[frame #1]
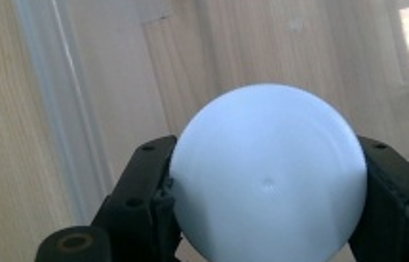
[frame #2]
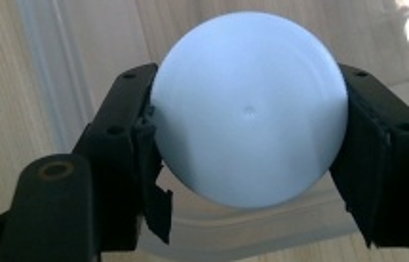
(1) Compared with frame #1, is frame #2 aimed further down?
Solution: yes
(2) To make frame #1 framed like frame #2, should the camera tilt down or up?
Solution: down
